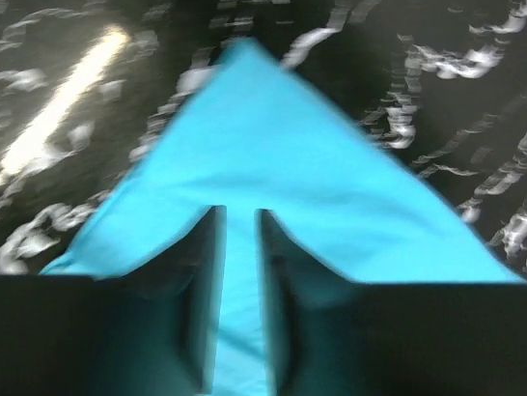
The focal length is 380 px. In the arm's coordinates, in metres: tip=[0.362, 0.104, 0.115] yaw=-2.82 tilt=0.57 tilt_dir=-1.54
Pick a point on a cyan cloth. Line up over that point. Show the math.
Cyan cloth: pixel (258, 141)
Spot straight below the gripper: (211, 149)
Offset right in the picture ≈ 0.030 m
Offset up in the picture ≈ 0.005 m
Picture right, in the arm's axes = (cos(yaw), sin(yaw)) = (cos(-2.82), sin(-2.82)) = (-0.949, -0.316)
Picture up, in the arm's axes = (-sin(yaw), cos(yaw)) = (0.316, -0.949)
Move = offset right × picture right + offset up × picture up = 0.030 × (-0.949, -0.316) + 0.005 × (0.316, -0.949) = (-0.027, -0.014) m
New position = tip + move = (0.362, 0.104) + (-0.027, -0.014) = (0.335, 0.090) m
Length of the move = √((-0.027)² + (-0.014)²) = 0.030 m
Lined up before moving (within 0.02 m)? 0.030 ≥ 0.02, so no
